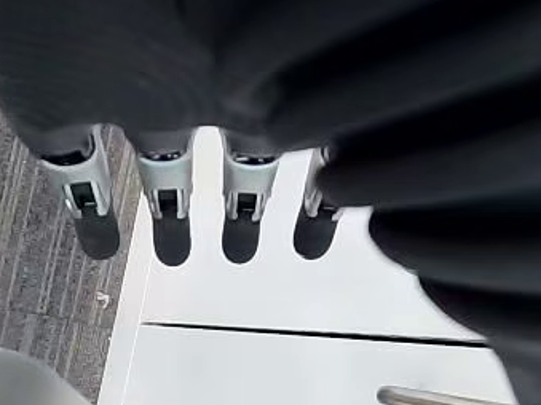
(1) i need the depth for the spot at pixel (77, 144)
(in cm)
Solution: about 11.5 centimeters
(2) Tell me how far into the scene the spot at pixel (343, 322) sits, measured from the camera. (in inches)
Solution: about 11.4 inches
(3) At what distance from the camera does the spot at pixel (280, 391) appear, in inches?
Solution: about 12.7 inches
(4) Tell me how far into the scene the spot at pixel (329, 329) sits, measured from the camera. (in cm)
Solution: about 30.0 centimeters
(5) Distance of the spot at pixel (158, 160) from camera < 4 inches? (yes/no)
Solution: no
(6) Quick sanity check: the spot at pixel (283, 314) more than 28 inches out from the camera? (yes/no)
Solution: no
